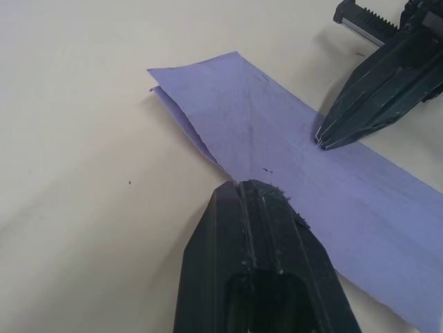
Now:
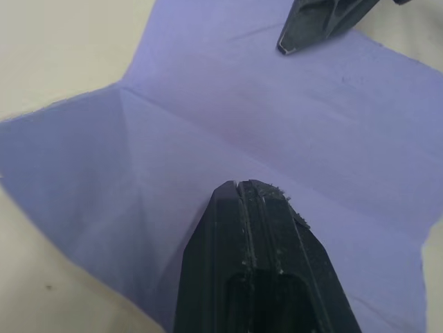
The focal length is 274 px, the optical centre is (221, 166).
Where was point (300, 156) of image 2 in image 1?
[405, 179]
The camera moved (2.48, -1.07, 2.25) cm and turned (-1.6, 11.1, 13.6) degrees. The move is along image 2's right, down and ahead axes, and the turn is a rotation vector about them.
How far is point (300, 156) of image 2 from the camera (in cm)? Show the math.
In image 1: (405, 179)
Lens distortion: small
Without the rotation = (405, 179) rotated by (1.6, -11.1, -13.6) degrees = (334, 137)
Disparity in x = 334 - 300 = 34 px
Pixels from centre = 334 - 221 = 113 px
Depth = (focal length * move right - pixels from centre * move ahead) / disparity = (274 * 2.48 - 113 * 2.25) / 34 = (679.52 - 254.25) / 34 = 425.27 / 34 = 12.5 cm
